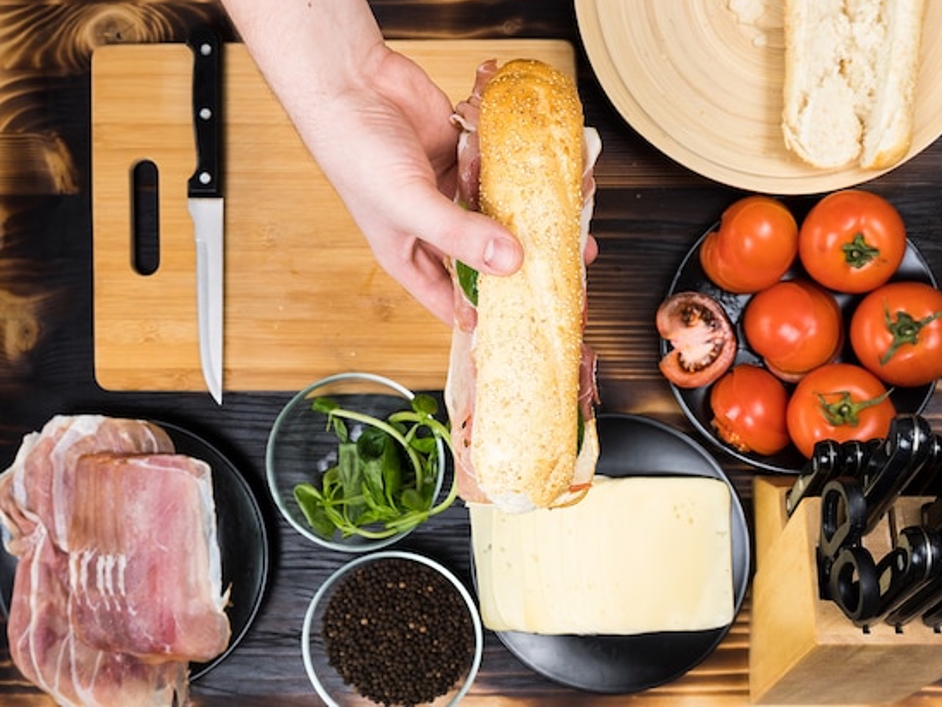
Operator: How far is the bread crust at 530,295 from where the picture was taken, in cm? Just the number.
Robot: 79.0
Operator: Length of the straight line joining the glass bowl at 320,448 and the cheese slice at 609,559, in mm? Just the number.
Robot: 193
